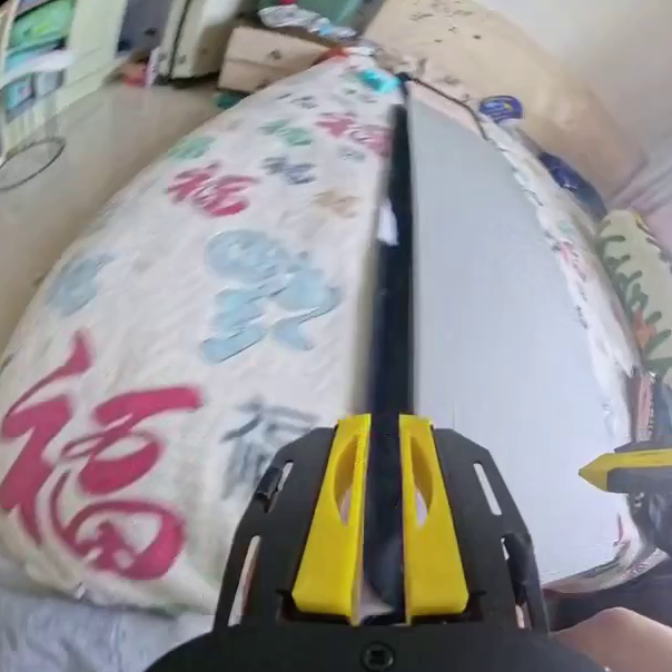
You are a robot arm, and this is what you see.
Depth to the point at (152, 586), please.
That's 24.6 centimeters.

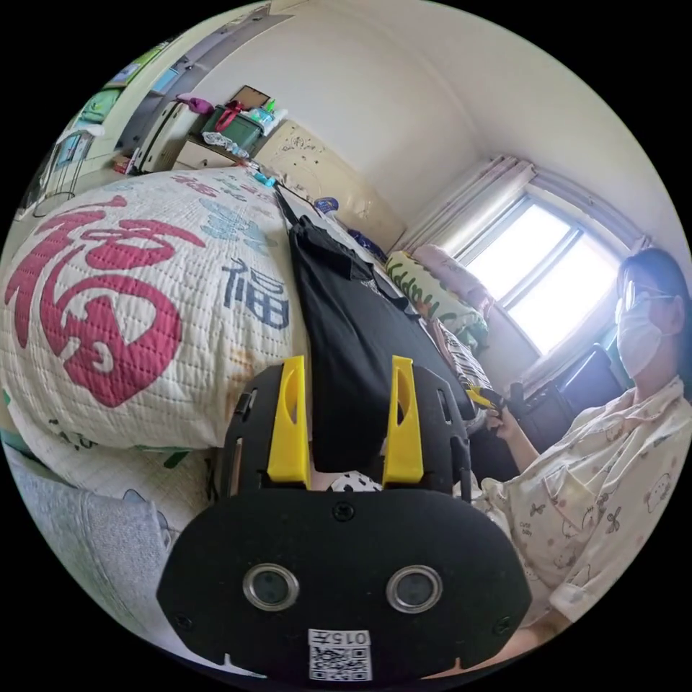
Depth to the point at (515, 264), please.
That's 213.4 centimeters.

